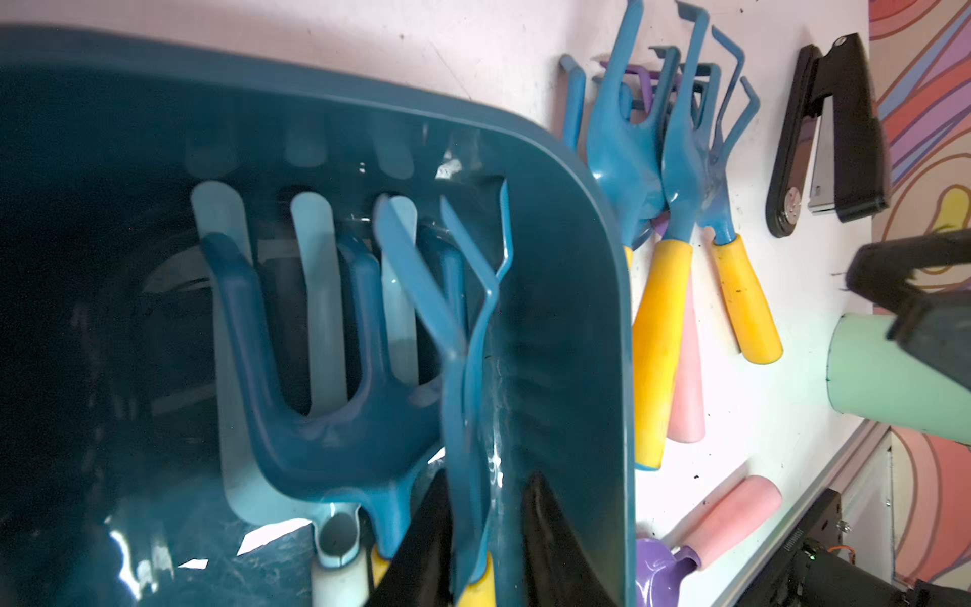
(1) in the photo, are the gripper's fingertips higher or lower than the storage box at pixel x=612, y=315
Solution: lower
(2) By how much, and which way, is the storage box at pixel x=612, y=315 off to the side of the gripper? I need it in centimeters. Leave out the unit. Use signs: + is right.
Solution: 4.0
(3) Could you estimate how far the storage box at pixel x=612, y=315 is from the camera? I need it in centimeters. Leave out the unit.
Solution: 10.8
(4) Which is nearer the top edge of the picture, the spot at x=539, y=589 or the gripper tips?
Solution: the gripper tips
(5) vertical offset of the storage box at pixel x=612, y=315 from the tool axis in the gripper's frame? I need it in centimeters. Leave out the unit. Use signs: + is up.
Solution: 3.4
